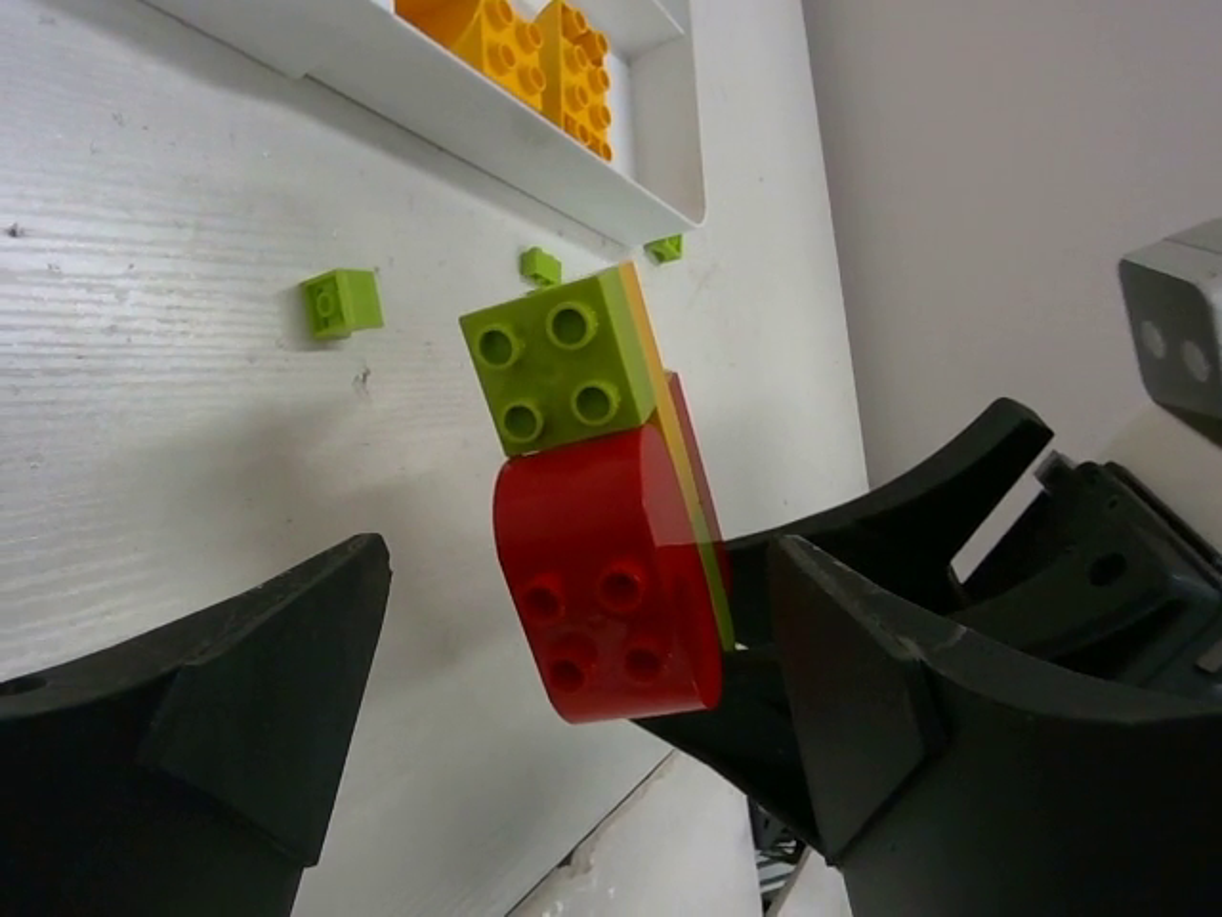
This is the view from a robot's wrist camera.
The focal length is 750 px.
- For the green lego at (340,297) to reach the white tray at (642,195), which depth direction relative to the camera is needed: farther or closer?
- Farther
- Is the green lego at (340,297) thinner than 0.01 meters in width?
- No
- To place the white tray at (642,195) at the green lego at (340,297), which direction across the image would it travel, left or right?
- Left
